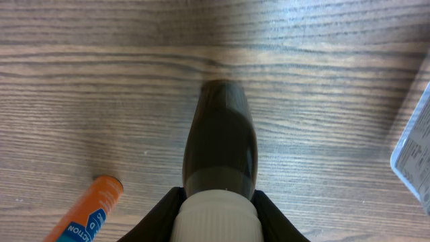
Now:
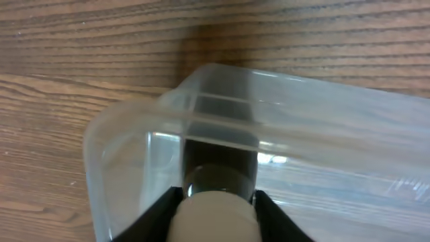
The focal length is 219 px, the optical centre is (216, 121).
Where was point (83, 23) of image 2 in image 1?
out of view
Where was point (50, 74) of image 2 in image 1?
[247, 39]
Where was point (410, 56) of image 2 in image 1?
out of view
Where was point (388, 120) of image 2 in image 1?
out of view
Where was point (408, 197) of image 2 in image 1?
out of view
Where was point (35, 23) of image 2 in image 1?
out of view
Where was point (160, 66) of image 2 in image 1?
[414, 12]
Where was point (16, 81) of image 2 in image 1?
[194, 54]
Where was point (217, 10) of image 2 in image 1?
out of view
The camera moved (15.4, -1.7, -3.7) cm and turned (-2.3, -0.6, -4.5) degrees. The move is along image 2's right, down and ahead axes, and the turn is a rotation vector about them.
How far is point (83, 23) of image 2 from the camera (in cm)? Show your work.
Match in image 1: out of view, so can't triangulate
Depth ≈ 14.7 cm
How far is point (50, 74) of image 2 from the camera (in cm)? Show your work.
Match in image 1: (247, 39)
Lens distortion: small
Without the rotation = (247, 39) rotated by (2.3, 0.6, 4.5) degrees = (257, 32)
Shift in x = 257 - 50 = 207 px
Pixels from centre = 257 - 216 = 41 px
Depth = (focal length · move right - pixels from centre · move ahead) / shift = (219 · 15.4 - 41 · (-3.7)) / 207 = (3372.6 - (-151.7)) / 207 = 3524.3 / 207 = 17.0 cm
